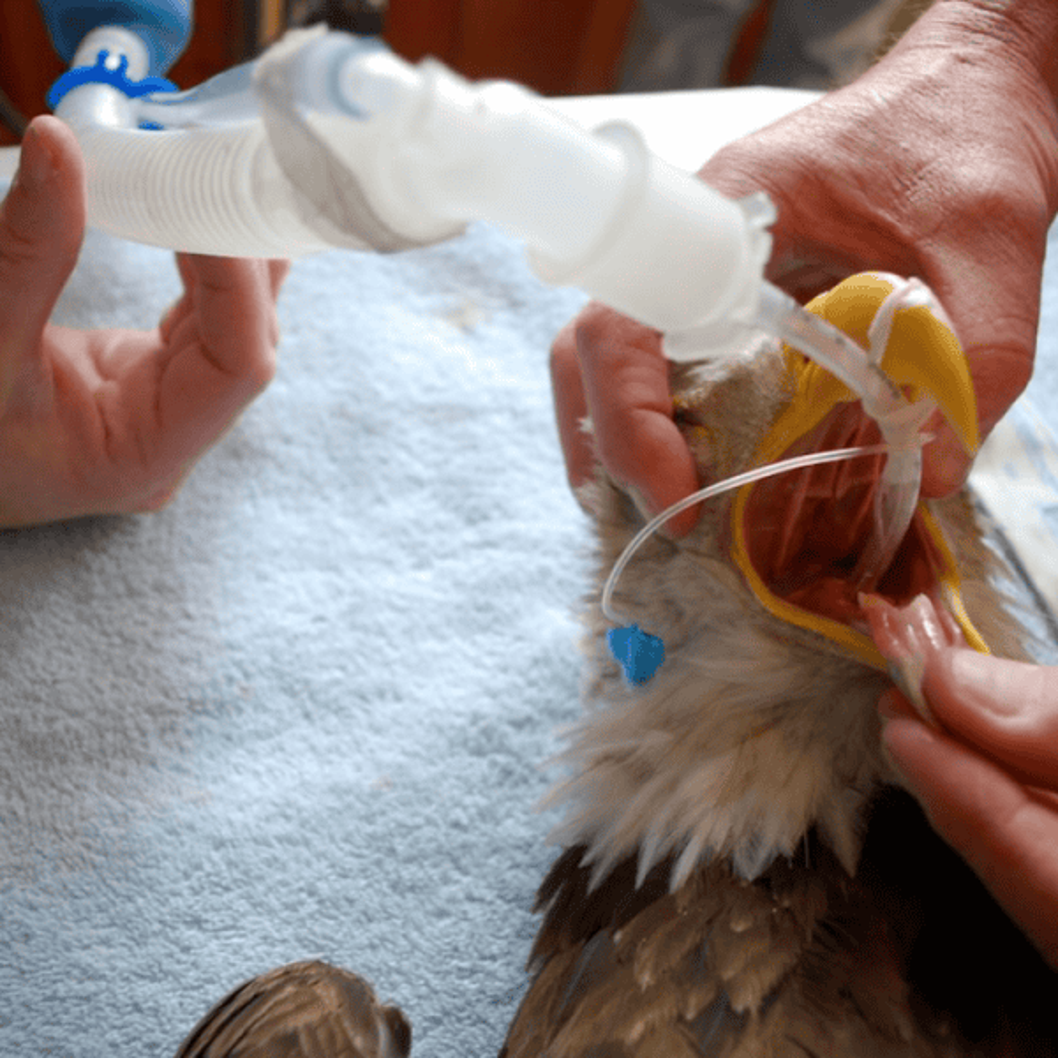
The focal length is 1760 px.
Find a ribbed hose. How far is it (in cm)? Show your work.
Location: (194, 191)
Edges: (87, 164), (327, 244)
Size in the image = √((327 − 87)² + (244 − 164)²) = 253 px
Physical size ≈ 5.2 cm
Depth = focal length × physical size ÷ size in the image = 1760 × 5.2 ÷ 253 = 36.2 cm
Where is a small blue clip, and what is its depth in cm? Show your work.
Location: (106, 78)
Edges: (52, 85), (171, 81)
Size in the image = √((171 − 52)² + (85 − 81)²) = 119 px
Physical size ≈ 3.2 cm
Depth = focal length × physical size ÷ size in the image = 1760 × 3.2 ÷ 119 = 47.3 cm
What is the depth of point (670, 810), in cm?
41.2
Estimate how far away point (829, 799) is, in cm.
40.7
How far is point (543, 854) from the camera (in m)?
0.46
